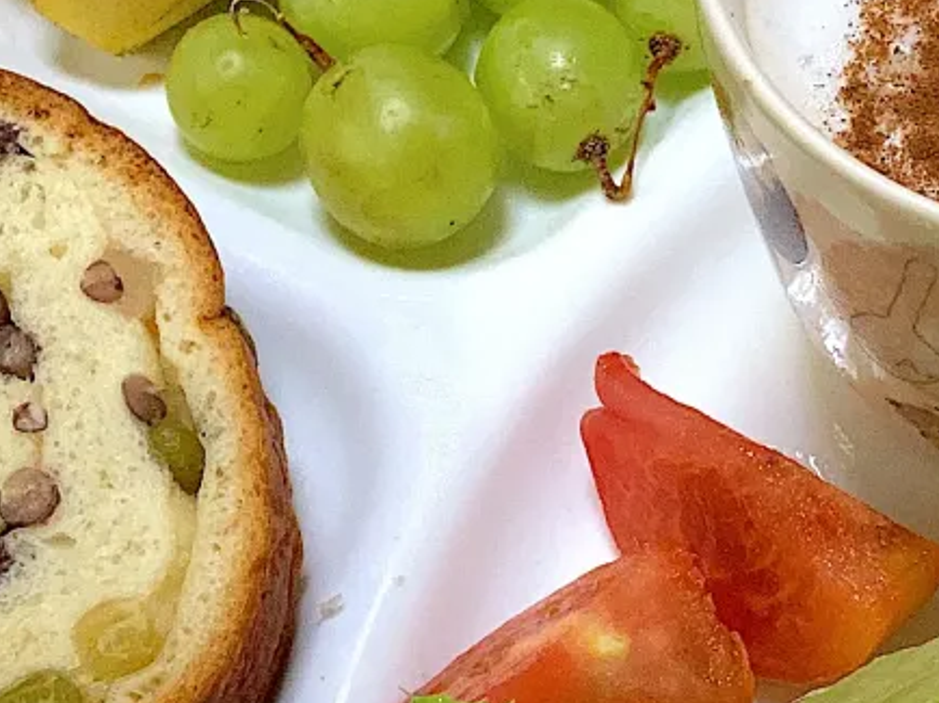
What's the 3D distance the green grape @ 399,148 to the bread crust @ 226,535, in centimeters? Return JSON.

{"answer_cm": 5.2}

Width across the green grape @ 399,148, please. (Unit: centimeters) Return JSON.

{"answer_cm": 2.4}

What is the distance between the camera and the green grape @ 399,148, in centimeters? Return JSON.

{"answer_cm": 37.0}

